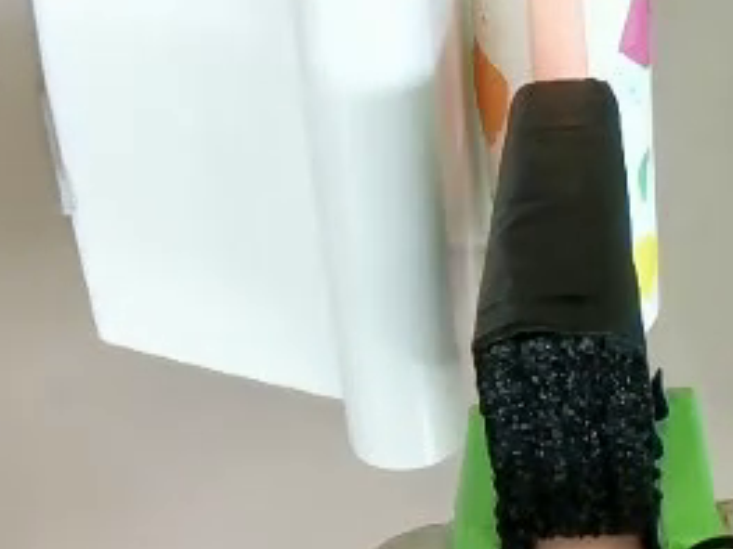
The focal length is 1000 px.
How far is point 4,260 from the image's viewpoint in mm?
257

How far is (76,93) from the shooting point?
239 mm

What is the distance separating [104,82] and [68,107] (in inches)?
0.65

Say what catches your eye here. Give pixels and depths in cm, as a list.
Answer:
- stand (202, 182): 22.8 cm
- roller (572, 238): 12.7 cm

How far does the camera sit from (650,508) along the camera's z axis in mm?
114

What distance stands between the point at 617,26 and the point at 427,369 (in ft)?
0.278

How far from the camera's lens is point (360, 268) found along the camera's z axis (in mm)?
196

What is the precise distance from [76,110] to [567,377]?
0.559ft

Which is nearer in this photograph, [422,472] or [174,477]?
[174,477]

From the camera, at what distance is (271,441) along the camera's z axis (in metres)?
0.313

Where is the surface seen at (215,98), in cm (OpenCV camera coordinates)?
(-3.3, -3.8, 21.6)

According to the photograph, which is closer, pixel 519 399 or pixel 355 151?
pixel 519 399

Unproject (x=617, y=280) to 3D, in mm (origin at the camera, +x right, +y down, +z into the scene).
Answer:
(30, 1, 117)

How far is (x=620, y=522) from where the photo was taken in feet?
0.375

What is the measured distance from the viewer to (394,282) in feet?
0.646

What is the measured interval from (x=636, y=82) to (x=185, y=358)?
133mm

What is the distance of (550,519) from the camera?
0.379ft
